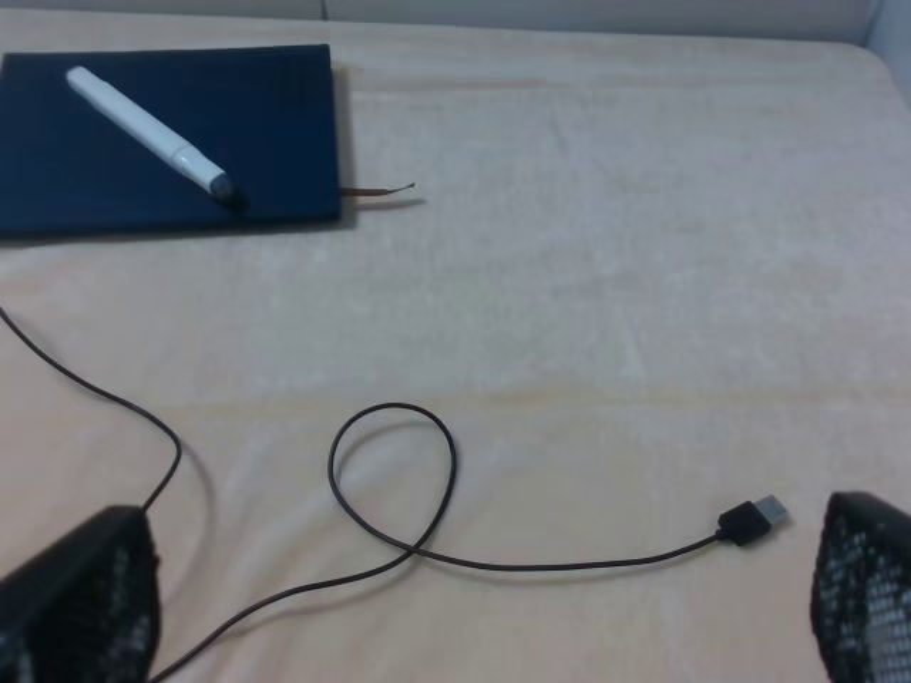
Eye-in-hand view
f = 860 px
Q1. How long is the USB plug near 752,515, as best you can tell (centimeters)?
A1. Looks like 3.3 centimeters.

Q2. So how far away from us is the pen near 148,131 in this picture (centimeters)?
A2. Roughly 50.9 centimeters from the viewpoint.

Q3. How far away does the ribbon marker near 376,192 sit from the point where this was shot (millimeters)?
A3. It's roughly 524 millimeters from the lens.

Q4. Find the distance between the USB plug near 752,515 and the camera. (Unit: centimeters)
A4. 39.1 centimeters or so.

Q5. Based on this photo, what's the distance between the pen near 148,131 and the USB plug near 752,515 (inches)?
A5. Around 15.3 inches, point to point.

